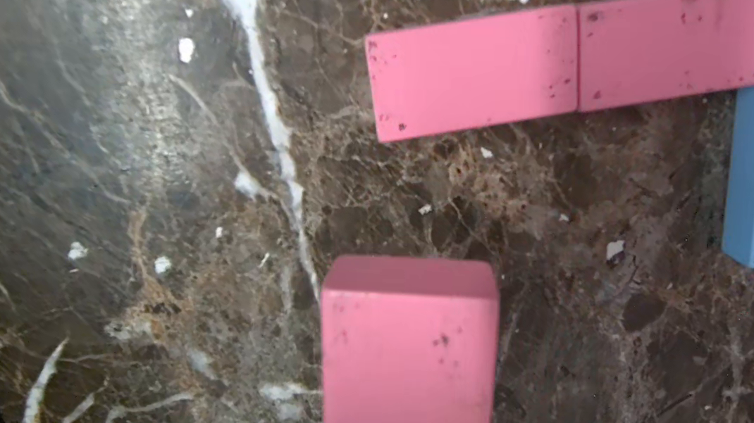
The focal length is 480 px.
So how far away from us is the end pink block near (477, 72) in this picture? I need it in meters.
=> about 0.136 meters
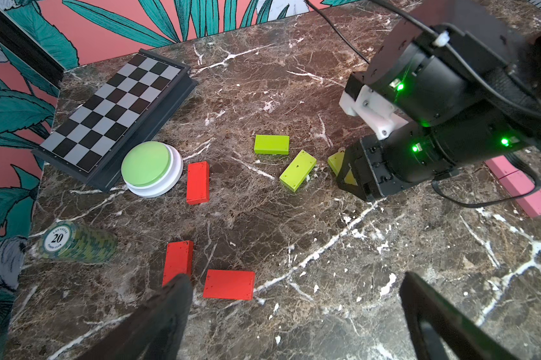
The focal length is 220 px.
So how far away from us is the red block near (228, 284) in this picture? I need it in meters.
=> about 0.271 meters
